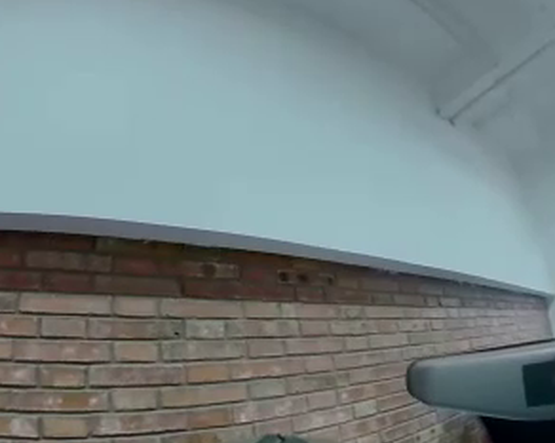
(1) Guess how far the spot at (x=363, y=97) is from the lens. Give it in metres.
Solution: 1.554 m.
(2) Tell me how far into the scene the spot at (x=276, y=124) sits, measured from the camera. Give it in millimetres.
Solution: 1070 mm.
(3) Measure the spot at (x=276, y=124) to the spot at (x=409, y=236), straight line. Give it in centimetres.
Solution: 69.9 cm.
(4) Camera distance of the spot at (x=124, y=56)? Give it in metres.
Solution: 0.905 m.
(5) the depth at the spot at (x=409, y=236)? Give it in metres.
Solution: 1.166 m.
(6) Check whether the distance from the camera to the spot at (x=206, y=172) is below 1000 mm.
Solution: Yes.
